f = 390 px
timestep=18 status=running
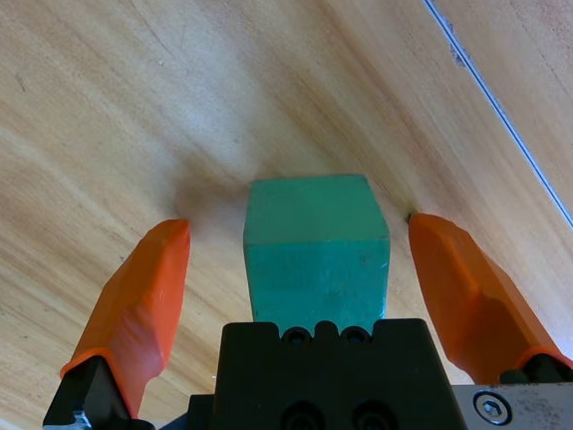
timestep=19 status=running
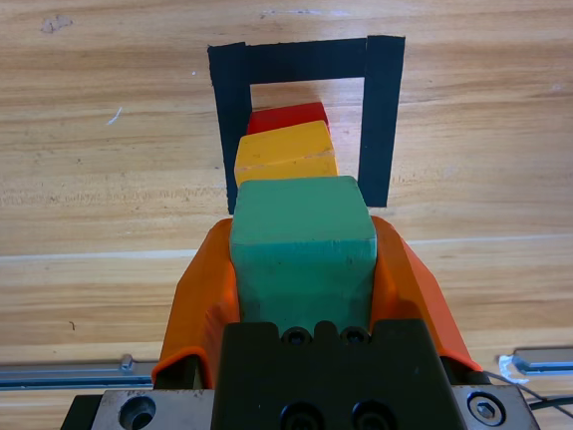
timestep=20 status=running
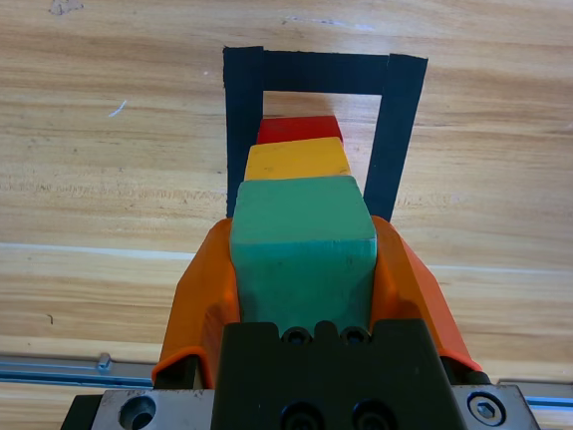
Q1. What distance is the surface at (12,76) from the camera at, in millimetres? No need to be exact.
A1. roughly 200 millimetres

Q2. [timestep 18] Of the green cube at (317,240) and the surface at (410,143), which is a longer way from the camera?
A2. the surface at (410,143)

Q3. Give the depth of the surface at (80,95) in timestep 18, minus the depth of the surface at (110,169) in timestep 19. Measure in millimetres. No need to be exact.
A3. -113 millimetres

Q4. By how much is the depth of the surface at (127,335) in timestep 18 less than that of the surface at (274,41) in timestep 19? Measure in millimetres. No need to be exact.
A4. 110 millimetres

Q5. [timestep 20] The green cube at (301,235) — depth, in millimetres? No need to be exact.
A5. roughly 112 millimetres

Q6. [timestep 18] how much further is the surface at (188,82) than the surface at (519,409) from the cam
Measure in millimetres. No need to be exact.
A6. roughly 52 millimetres

